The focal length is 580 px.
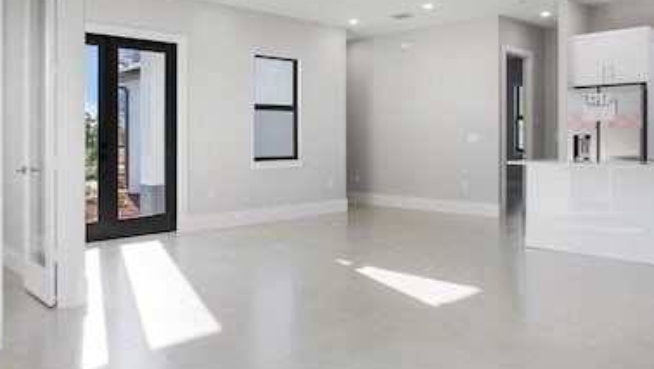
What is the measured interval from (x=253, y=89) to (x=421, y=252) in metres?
3.22

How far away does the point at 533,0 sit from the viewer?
6.82 meters

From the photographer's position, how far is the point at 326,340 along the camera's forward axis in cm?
323

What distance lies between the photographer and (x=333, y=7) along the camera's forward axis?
722 cm

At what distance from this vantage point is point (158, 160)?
6.74 meters

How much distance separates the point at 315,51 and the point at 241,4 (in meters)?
1.48

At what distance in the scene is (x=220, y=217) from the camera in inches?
282

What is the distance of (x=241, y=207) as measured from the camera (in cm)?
738

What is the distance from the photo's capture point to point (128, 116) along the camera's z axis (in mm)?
6473

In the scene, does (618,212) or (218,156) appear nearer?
(618,212)

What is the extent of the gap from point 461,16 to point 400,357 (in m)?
5.92

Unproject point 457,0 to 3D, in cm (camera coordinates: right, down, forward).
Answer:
(159, -224, 685)

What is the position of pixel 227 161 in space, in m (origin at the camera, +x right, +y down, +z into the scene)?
(-1.23, -0.29, 7.21)

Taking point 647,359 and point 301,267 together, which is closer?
point 647,359

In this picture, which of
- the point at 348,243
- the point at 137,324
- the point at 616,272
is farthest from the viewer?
the point at 348,243

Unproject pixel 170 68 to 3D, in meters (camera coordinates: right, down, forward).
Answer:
(-1.81, -1.35, 6.69)

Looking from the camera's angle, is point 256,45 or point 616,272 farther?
point 256,45

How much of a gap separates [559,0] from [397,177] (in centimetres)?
359

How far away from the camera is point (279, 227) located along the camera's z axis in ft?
23.3

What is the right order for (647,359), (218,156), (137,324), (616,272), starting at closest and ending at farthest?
1. (647,359)
2. (137,324)
3. (616,272)
4. (218,156)

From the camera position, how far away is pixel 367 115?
30.9 ft

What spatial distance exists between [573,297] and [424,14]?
4785 mm

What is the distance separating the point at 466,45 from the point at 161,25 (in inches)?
163
